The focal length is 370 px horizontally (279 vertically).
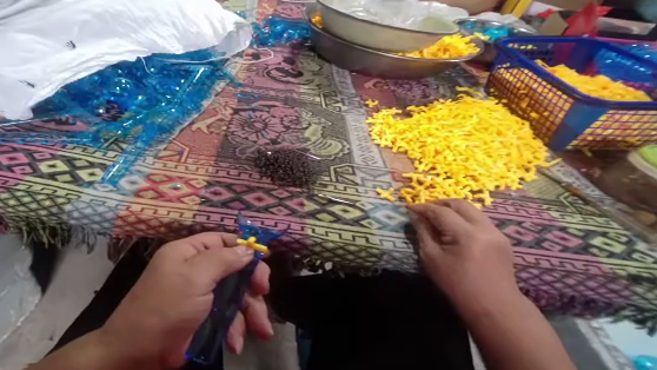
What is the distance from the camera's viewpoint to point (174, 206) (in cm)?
37.2

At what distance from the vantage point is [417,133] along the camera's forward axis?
1.821 feet

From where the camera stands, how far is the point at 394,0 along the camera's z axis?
59.9cm

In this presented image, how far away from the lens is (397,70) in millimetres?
676

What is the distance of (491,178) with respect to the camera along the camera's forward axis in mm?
538

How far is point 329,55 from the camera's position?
0.705 meters

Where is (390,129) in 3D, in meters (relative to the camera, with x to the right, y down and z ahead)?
(0.088, -0.108, 0.565)

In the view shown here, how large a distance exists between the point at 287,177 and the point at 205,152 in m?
0.107

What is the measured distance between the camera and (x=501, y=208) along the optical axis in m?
0.517

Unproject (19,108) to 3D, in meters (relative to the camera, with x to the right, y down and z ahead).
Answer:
(-0.351, -0.105, 0.350)

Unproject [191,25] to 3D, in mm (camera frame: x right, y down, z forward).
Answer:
(-195, -308, 472)

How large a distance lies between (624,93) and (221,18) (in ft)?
2.070

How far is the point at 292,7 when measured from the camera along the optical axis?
3.094 ft

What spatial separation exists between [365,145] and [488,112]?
0.240 meters

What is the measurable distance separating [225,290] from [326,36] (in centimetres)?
58.2

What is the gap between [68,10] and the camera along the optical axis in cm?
35.0
